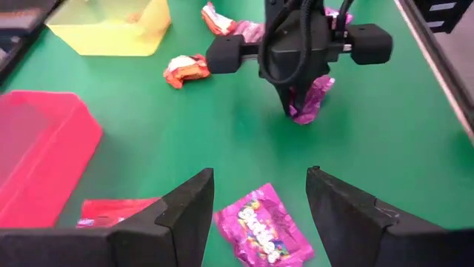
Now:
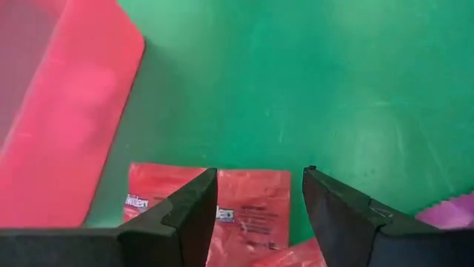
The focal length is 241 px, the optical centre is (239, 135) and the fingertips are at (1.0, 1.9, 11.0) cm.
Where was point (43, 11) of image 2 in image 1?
[39, 112]
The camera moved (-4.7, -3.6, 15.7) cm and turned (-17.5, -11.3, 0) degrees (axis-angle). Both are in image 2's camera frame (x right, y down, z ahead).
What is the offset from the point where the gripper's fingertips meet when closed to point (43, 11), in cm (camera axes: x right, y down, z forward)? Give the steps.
Match in image 1: (39, 112)
Lens distortion: small
With the camera's turn undone = (39, 112) rotated by (17.5, 11.3, 0) degrees = (98, 41)
Shift in x = 98 − 43 = 55 px
Pixels from centre = 98 − 239 = -141 px
Depth = (focal length × move right − pixels from centre × move ahead) / shift = (241 × (-4.7) − (-141) × 15.7) / 55 = (-1132.7 − (-2213.7)) / 55 = 1081 / 55 = 19.7 cm
Right of the camera ≈ -16.3 cm
Down from the camera ≈ -10.4 cm
From the fingertips = (right, down, depth) − fingertips = (-16.3, -10.4, 19.7) − (1.0, 1.9, 11.0) = (-17.3, -12.3, 8.7) cm
Between the fingers? no
